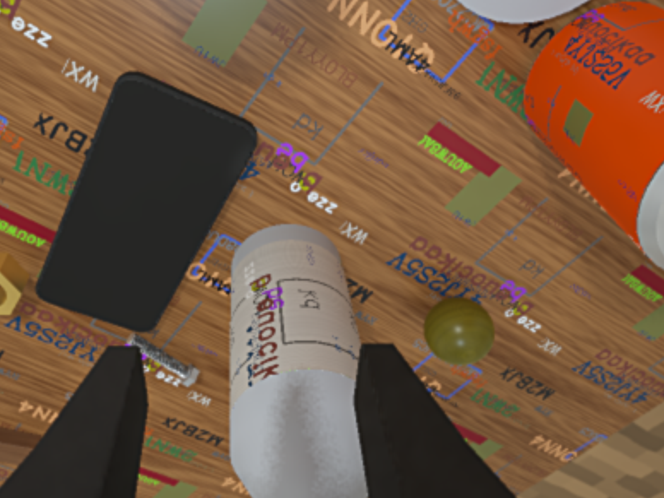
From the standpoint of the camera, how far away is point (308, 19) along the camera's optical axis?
0.897 feet

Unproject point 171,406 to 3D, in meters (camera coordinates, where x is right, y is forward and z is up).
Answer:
(-0.112, 0.416, -0.109)

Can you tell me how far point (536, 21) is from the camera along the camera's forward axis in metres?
0.290

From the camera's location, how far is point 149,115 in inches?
11.03

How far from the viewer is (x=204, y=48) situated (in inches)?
10.77

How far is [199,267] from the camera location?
348 millimetres

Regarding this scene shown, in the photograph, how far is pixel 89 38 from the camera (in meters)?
0.263

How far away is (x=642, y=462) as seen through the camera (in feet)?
6.121

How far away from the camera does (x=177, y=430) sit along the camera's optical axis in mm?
432
